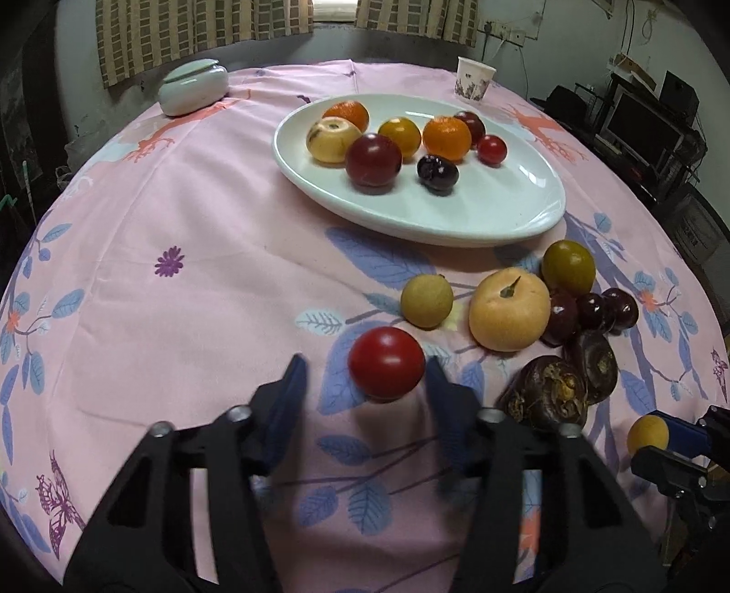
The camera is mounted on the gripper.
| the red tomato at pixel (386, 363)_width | 1.2 in |
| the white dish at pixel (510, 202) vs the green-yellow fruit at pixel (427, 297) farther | the white dish |
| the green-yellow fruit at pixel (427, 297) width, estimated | 1.0 in |
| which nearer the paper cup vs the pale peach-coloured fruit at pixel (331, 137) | the pale peach-coloured fruit |
